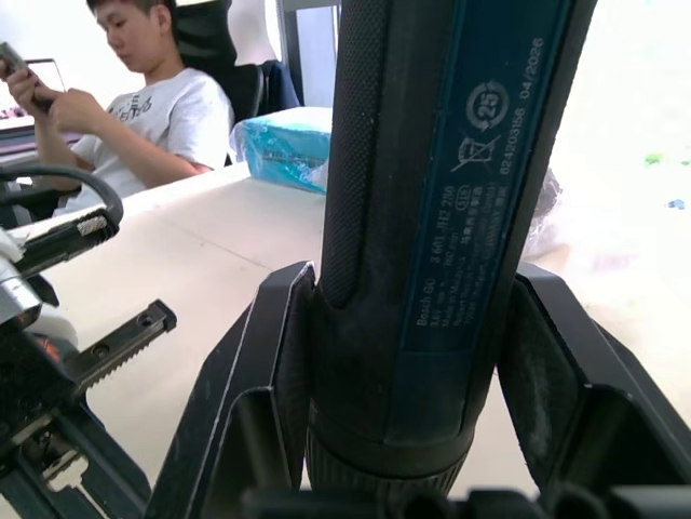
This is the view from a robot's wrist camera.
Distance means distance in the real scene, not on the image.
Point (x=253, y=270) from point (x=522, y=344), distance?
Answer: Just about 0.388 meters.
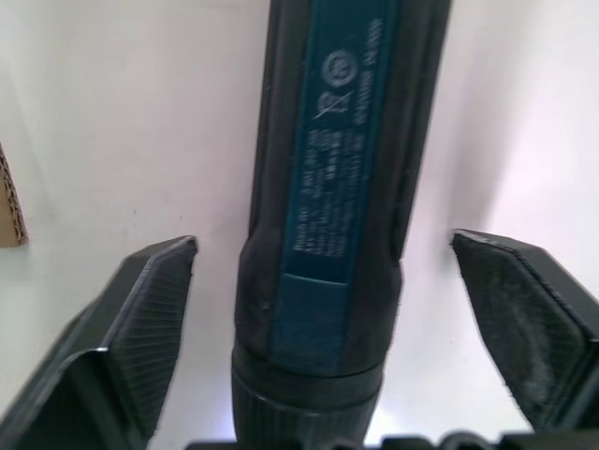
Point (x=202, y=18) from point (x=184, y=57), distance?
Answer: Just about 0.010 meters.
